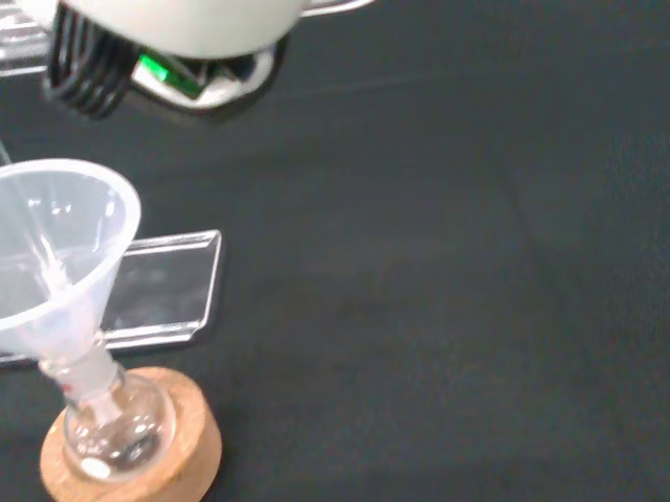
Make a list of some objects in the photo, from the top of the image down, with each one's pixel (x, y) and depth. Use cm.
1. clear plastic funnel: [67, 226]; 23.6 cm
2. clear plastic tray: [163, 293]; 41.0 cm
3. round-bottom glass flask: [118, 425]; 27.6 cm

